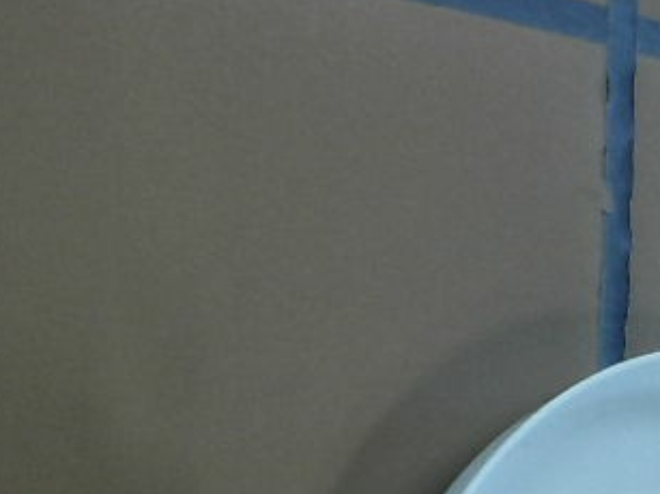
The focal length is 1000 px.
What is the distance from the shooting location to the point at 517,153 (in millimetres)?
249

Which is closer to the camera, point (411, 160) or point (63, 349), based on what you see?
point (63, 349)

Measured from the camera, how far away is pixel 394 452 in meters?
0.225

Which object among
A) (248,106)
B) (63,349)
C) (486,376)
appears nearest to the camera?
(63,349)

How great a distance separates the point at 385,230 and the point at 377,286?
13mm

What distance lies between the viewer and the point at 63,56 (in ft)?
0.651

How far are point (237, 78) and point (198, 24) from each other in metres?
0.014

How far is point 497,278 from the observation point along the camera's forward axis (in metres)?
0.243

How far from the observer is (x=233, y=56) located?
0.708ft

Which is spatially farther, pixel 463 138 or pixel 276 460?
pixel 463 138

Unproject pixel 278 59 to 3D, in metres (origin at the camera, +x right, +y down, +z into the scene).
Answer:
(-0.011, -0.041, 0.221)

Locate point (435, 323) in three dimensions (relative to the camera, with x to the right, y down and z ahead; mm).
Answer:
(24, 18, 233)

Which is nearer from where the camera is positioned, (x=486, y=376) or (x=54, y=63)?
(x=54, y=63)

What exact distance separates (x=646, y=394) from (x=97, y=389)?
0.135m

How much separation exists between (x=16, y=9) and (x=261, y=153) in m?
0.057

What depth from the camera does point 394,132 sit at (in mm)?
233

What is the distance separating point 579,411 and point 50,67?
0.141 m

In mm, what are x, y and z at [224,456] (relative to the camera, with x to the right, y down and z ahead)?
(-22, 44, 205)

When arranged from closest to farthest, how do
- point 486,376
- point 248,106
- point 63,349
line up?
point 63,349 → point 248,106 → point 486,376

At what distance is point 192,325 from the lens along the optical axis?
0.205 m

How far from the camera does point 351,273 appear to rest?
0.224 meters

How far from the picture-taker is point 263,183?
21.6 centimetres

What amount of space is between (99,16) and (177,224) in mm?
44
